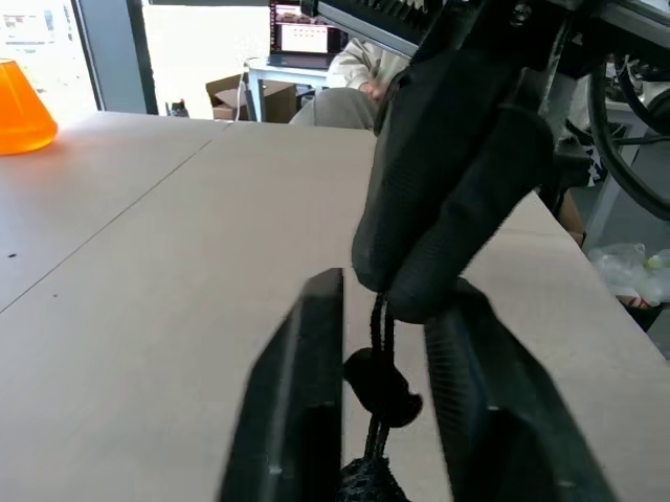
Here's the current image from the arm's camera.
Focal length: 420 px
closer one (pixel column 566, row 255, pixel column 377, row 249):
pixel column 377, row 249
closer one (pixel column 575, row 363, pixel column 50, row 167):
pixel column 575, row 363
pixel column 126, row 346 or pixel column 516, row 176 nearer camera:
pixel column 516, row 176
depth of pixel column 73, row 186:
16.1 inches
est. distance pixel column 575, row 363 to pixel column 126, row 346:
9.9 inches
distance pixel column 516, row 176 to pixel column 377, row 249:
1.2 inches
